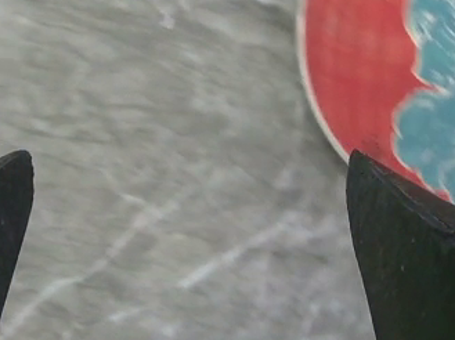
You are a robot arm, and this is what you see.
To get the plate at <446, 46> out of the picture by the shortest sideways route, do I slide it left or right? right
To get rid of the plate at <446, 46> with a single half-width crop, which side should I cut away, right or left? right
